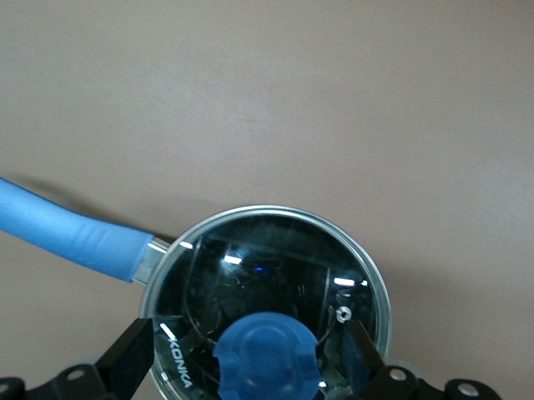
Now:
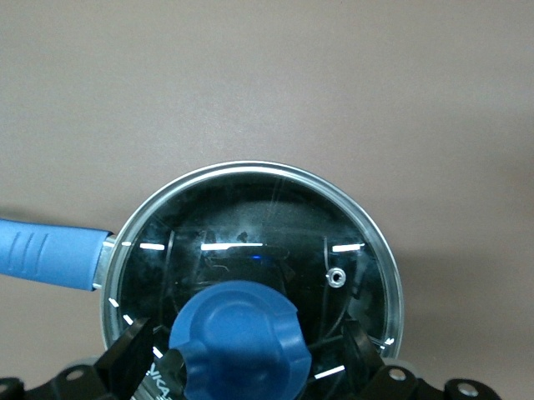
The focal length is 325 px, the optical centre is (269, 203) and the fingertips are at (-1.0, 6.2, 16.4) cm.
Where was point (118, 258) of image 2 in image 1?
[165, 264]
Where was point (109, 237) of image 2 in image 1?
[154, 240]
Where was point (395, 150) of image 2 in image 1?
[399, 204]
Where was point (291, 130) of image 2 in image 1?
[318, 168]
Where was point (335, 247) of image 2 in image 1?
[337, 278]
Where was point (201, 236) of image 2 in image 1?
[226, 247]
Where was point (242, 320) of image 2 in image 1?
[272, 342]
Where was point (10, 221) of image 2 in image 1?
[74, 211]
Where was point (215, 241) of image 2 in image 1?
[237, 255]
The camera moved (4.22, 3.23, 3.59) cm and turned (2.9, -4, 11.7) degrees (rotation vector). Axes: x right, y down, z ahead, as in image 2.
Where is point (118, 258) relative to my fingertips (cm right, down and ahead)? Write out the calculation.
Match in image 1: (165, 264)
Lens distortion: small
Without the rotation = (165, 264) rotated by (-2.9, 4, -11.7) degrees = (204, 297)
Disparity in x = 204 - 118 = 86 px
Pixels from centre = 204 - 269 = -65 px
Depth = (focal length × move right - pixels from centre × move ahead) / disparity = (325 × 4.22 - (-65) × 3.59) / 86 = (1371.5 - (-233.35)) / 86 = 1604.85 / 86 = 18.7 cm
Right of the camera ≈ -8.8 cm
Down from the camera ≈ 3.2 cm
From the fingertips = (right, down, depth) - fingertips = (-8.8, 3.2, 18.7) - (-1.0, 6.2, 16.4) = (-7.8, -3.0, 2.3) cm
Between the fingers? no
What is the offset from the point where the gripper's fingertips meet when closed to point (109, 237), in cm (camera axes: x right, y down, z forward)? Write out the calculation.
Match in image 1: (154, 240)
Lens distortion: small
Without the rotation = (154, 240) rotated by (-2.9, 4, -11.7) degrees = (189, 276)
Disparity in x = 189 - 109 = 80 px
Pixels from centre = 189 - 269 = -80 px
Depth = (focal length × move right - pixels from centre × move ahead) / disparity = (325 × 4.22 - (-80) × 3.59) / 80 = (1371.5 - (-287.2)) / 80 = 1658.7 / 80 = 20.7 cm
Right of the camera = (x - centre x) × depth / focal length = (109 - 269) × 20.7 / 325 = -10.2 cm
Down from the camera = (y - centre y) × depth / focal length = (237 - 203) × 20.7 / 325 = 2.2 cm
From the fingertips = (right, down, depth) - fingertips = (-10.2, 2.2, 20.7) - (-1.0, 6.2, 16.4) = (-9.2, -4.0, 4.3) cm
Between the fingers? no
